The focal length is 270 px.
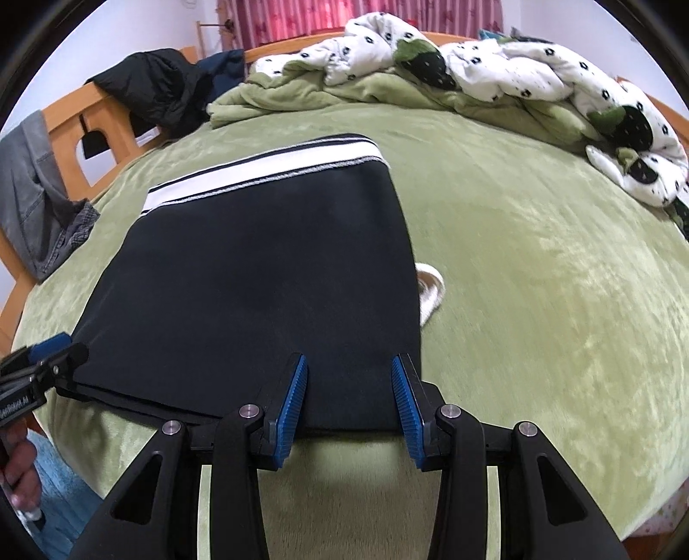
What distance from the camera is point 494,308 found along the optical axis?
0.18m

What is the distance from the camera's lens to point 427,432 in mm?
69

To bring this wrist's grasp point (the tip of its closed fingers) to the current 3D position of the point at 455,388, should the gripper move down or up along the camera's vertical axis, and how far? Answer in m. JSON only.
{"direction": "down", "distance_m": 0.021}

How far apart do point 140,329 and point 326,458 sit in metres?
0.15

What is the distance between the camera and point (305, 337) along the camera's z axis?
0.14 meters

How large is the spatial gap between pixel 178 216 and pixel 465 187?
0.32m

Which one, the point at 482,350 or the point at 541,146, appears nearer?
the point at 482,350

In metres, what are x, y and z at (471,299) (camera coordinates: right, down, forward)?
(0.091, 0.004, 0.183)

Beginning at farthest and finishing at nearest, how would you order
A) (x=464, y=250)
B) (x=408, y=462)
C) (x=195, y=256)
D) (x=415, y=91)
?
(x=415, y=91)
(x=464, y=250)
(x=195, y=256)
(x=408, y=462)

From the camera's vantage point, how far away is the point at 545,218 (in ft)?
0.80

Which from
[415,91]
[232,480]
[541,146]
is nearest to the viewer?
[232,480]

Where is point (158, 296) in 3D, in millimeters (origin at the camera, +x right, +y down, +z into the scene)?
(-145, 2, 163)

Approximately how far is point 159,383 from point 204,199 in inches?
7.20

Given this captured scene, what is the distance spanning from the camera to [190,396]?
11.7 centimetres

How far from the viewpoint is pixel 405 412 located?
0.09 meters

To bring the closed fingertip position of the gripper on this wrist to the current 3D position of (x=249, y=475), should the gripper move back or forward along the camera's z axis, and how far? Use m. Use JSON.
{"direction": "back", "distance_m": 0.079}

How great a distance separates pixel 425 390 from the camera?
0.292ft

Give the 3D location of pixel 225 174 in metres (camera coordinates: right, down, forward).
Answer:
(-0.130, -0.125, 0.235)

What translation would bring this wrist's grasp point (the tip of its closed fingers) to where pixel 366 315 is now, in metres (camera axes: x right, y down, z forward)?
(0.008, -0.025, 0.011)

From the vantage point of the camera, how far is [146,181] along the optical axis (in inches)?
18.31

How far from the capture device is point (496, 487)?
0.338 ft

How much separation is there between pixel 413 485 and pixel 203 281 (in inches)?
7.27

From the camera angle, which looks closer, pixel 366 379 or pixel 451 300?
pixel 366 379

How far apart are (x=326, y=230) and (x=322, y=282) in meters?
0.04

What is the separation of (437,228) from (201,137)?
2.584ft

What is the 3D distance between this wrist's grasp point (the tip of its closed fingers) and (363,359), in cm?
0.7
